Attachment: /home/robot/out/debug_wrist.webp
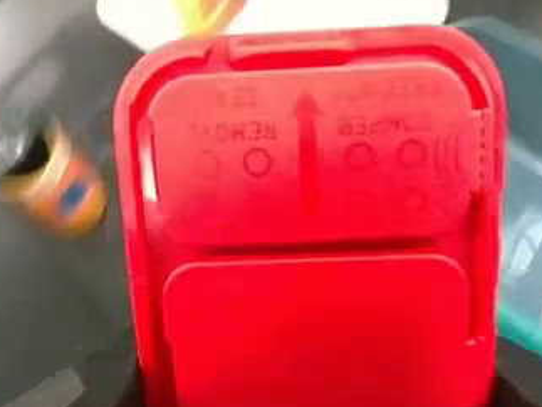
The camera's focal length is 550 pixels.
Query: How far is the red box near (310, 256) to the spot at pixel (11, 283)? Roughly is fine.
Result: 37 cm.
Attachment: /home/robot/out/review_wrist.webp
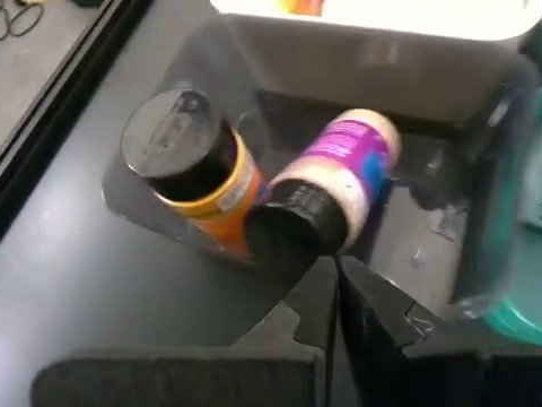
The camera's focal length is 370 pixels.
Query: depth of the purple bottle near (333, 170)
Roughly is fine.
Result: 17 cm.
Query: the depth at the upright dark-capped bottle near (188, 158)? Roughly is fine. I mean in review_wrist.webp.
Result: 15 cm.
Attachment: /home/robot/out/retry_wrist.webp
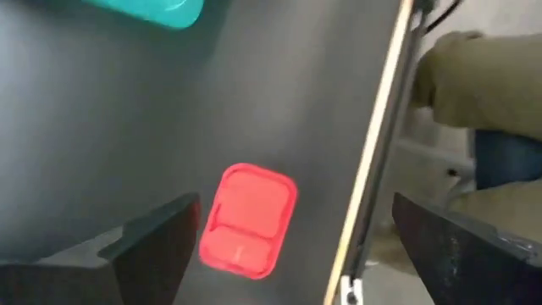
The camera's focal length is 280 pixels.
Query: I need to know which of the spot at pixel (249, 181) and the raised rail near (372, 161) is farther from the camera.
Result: The raised rail near (372, 161).
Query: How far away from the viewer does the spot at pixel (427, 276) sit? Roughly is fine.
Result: 9 cm.
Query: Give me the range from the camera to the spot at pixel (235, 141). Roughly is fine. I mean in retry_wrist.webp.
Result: 25 cm.
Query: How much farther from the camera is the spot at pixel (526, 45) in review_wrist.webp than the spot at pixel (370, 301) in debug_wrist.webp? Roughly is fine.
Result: 12 cm.
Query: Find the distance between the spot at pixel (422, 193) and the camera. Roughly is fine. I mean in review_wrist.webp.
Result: 24 cm.
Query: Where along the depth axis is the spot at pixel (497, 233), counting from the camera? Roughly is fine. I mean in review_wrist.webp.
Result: 16 cm.
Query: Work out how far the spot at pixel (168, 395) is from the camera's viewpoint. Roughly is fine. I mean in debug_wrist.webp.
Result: 7 cm.
